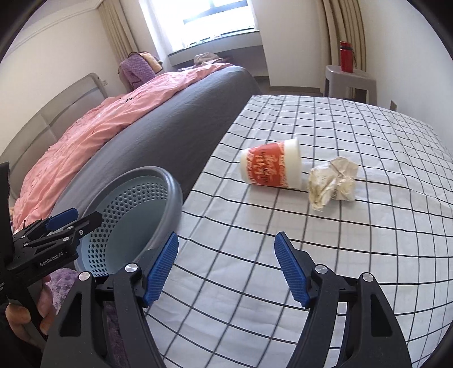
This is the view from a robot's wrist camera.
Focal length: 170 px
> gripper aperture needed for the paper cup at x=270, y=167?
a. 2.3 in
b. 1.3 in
a
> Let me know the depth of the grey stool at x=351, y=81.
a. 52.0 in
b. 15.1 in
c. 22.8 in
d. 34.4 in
c
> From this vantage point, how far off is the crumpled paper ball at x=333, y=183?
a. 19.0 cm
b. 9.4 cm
a
